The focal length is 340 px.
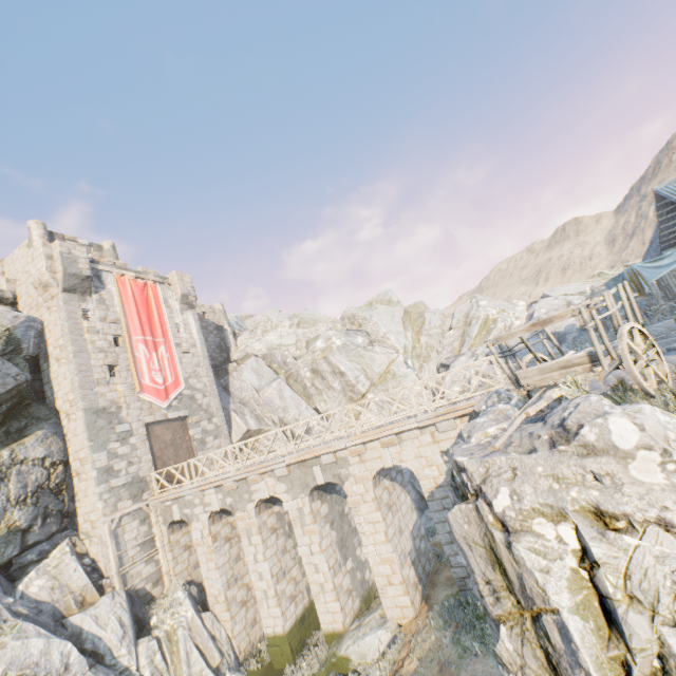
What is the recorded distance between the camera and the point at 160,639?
47.8 ft

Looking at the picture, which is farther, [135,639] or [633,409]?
[135,639]

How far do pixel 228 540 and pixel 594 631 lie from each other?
1814 cm

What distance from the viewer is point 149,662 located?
13.6 meters

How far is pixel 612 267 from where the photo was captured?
79.0 m

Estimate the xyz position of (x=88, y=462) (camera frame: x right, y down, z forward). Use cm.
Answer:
(-1221, 606, 1652)

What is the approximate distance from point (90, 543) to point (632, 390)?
21.8 m

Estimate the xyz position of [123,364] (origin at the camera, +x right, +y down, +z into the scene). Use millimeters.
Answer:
(-12441, 1559, 19562)

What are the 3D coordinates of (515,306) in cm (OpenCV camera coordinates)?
(1664, -291, 3159)

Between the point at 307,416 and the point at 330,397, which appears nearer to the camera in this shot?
the point at 307,416

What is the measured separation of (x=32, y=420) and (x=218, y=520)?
10363mm

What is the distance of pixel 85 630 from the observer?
1316cm

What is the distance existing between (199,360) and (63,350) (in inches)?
322

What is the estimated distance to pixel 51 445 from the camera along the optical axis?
16.5 m

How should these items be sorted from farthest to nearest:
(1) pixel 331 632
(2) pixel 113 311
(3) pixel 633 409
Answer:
(2) pixel 113 311 → (1) pixel 331 632 → (3) pixel 633 409

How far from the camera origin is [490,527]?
369cm

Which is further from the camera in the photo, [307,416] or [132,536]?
[307,416]

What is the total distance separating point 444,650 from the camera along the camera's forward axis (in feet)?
32.6

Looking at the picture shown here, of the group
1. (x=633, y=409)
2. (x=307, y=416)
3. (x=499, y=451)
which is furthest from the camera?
(x=307, y=416)

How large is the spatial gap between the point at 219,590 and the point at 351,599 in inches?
256

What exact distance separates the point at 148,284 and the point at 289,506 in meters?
17.7

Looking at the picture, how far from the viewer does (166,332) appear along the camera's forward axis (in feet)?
75.4

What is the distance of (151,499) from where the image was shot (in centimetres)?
1773
